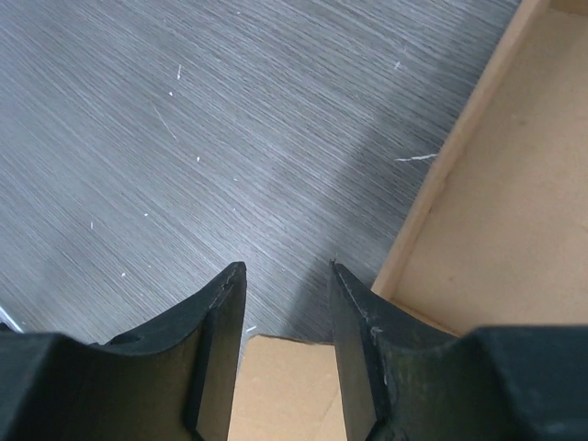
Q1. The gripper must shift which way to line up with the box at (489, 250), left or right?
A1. right

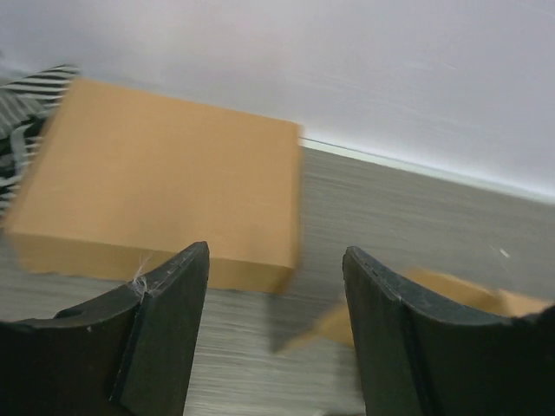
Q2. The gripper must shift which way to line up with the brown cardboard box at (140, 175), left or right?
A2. left

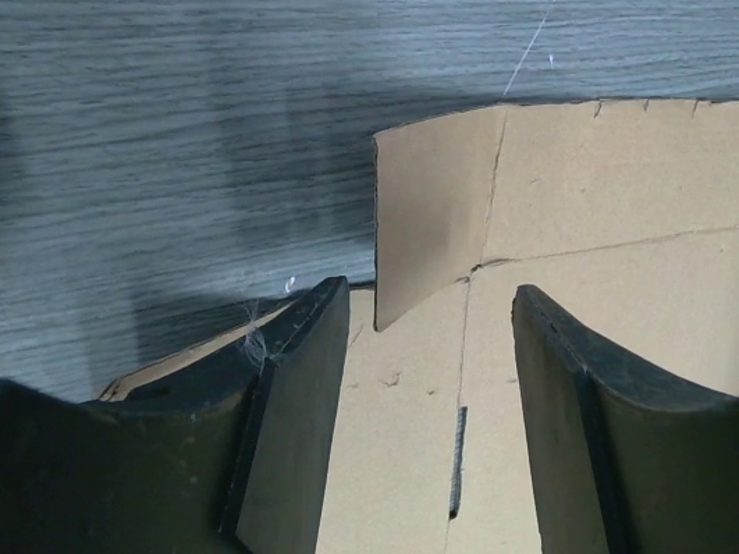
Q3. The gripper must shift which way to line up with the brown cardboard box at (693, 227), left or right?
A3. right

